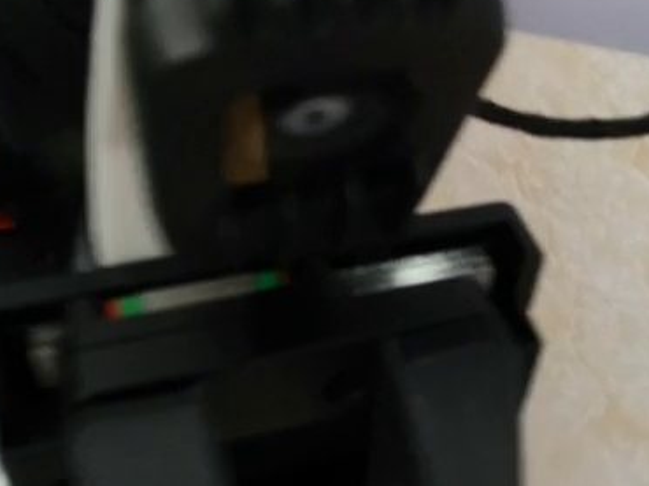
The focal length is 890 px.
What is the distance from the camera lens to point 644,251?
0.498 meters

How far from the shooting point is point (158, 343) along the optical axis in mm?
134

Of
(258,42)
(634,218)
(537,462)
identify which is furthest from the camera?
(634,218)

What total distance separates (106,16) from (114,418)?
0.056 metres

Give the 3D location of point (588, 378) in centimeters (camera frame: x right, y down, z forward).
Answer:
(13.6, 6.9, 44.4)

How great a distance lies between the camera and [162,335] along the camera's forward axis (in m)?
0.135

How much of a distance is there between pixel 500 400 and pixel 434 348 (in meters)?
0.013

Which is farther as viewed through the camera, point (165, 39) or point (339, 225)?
point (339, 225)

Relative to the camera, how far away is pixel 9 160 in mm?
436

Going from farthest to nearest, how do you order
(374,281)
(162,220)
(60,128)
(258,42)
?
(60,128) → (374,281) → (162,220) → (258,42)

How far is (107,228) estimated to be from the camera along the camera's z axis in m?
0.142

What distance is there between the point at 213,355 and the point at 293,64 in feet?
0.223

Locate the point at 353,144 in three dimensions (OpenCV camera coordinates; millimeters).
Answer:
(3, -10, 92)

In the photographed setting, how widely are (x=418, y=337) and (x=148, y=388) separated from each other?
41mm

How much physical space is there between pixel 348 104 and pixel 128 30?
2.1cm

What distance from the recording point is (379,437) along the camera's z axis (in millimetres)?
147

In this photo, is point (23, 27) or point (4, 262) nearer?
point (23, 27)

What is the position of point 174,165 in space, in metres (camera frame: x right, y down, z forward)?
(-0.015, -0.007, 0.087)

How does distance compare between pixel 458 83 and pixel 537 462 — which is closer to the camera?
pixel 458 83

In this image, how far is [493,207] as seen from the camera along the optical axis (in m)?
0.162

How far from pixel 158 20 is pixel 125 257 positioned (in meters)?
0.080

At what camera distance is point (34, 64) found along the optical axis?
0.780 feet

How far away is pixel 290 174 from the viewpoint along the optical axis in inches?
3.76
